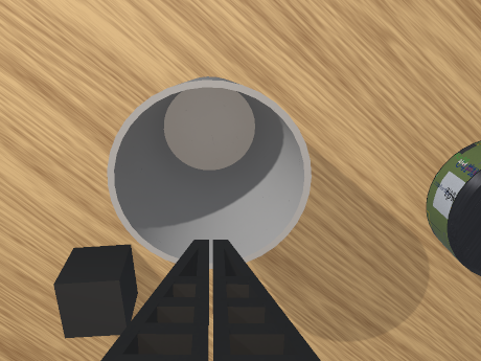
**How far must the end effector move forward until its tips are level with the block near (96, 291) (cm)?**
10.8 cm

**depth of the cup near (209, 170)
Answer in cm.**
27.3 cm

**is the gripper right of the block near (96, 291)
Return a boolean.**
true

**Give the vertical distance between the gripper's pointing direction and the block near (96, 291) in the hand-mounted camera view. Answer in cm.**
9.7 cm down

**Is the surface at (33, 102) less than 25 cm away from the gripper tips or not? Return a boolean.**
true

